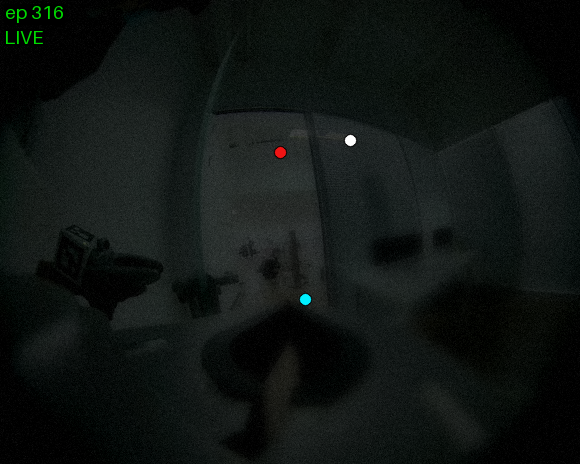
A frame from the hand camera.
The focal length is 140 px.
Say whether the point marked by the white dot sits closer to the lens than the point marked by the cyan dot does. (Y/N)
Y
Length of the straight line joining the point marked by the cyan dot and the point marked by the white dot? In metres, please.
2.42
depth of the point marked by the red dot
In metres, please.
2.82
